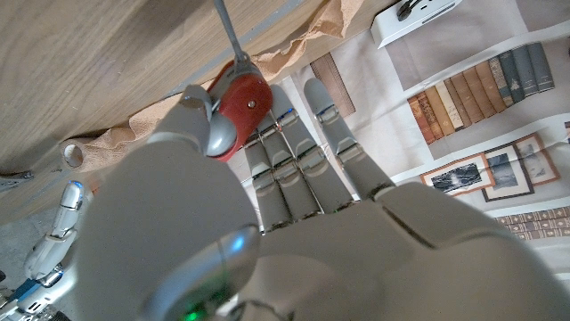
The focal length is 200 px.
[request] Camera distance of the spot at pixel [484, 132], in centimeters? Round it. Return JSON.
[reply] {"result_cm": 41}
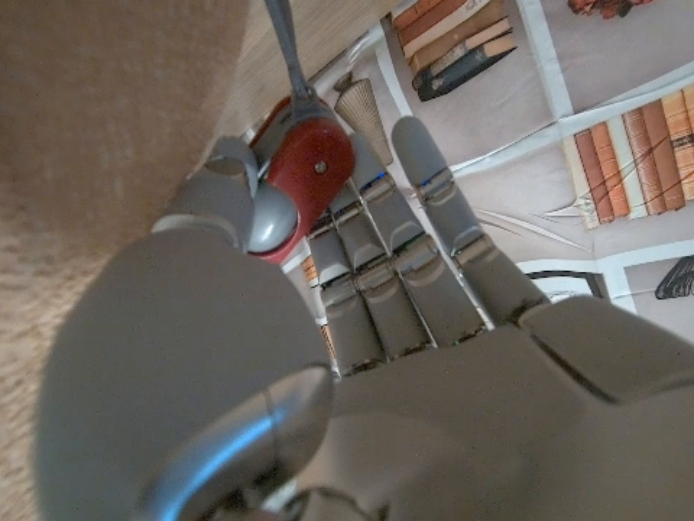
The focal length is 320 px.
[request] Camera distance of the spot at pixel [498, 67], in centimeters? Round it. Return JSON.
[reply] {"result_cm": 37}
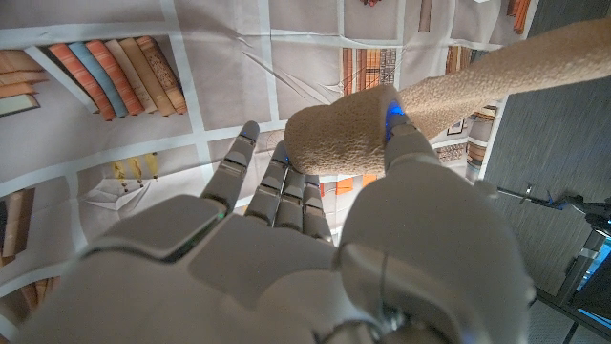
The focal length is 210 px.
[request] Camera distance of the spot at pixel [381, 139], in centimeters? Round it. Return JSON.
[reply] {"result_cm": 11}
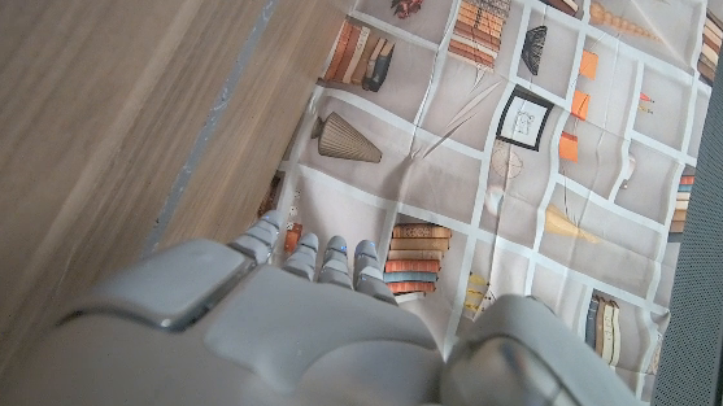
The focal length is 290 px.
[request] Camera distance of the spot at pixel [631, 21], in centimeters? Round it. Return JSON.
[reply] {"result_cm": 68}
